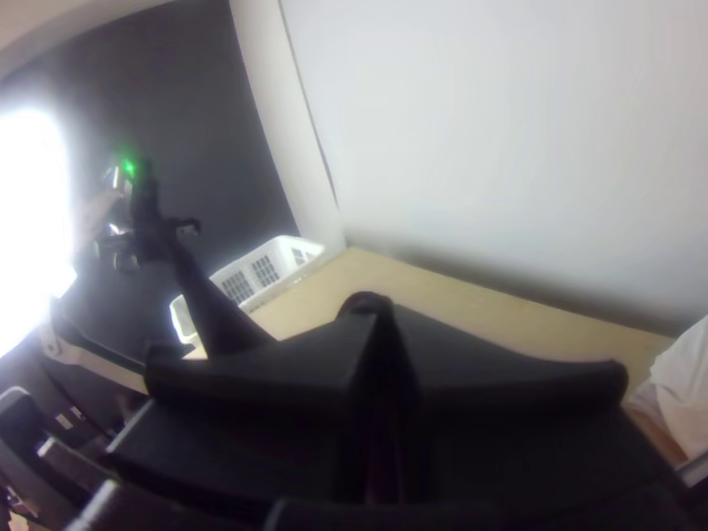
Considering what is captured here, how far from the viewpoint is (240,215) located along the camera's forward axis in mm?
1811

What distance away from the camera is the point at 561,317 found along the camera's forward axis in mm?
581

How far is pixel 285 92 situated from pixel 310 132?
0.243 meters

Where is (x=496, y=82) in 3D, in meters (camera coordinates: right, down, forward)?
(0.320, -0.415, 0.639)

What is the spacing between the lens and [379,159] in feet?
3.655

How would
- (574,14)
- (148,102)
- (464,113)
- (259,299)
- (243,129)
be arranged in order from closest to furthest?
(574,14)
(464,113)
(259,299)
(148,102)
(243,129)

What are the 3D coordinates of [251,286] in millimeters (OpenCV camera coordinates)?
(-421, 93, 1344)

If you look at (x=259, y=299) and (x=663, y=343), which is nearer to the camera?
(x=663, y=343)

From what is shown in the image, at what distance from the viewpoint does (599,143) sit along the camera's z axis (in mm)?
522

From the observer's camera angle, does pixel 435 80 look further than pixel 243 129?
No

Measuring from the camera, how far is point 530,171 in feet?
2.279

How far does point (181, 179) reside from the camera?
5.041 ft

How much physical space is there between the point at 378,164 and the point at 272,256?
58.1 cm

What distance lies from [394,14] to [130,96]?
4.330 ft

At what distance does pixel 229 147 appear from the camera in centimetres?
167.3

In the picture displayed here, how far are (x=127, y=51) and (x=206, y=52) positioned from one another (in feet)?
1.477

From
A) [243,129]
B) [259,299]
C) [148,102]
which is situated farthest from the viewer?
[243,129]

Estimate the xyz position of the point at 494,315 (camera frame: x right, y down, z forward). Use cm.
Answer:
(28.9, 11.0, 66.0)

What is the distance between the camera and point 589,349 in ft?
1.611

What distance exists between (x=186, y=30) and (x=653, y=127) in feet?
6.424

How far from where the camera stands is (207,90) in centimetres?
149.4

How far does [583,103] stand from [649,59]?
0.183 metres
